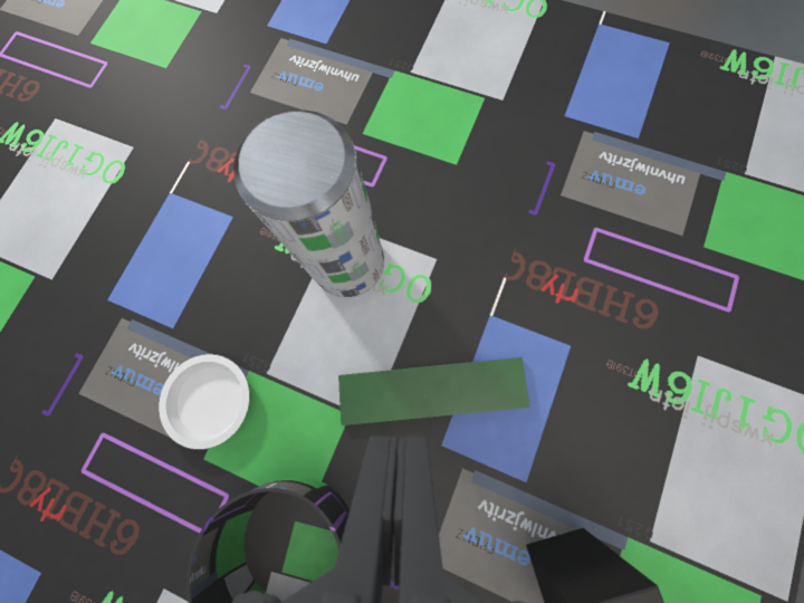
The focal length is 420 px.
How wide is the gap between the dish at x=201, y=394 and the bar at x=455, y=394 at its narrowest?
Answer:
About 5.9 cm
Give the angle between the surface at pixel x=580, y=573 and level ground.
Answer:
About 90 degrees
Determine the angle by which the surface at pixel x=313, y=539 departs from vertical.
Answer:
About 90 degrees
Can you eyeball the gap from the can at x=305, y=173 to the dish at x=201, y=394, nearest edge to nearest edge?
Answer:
About 7.7 cm
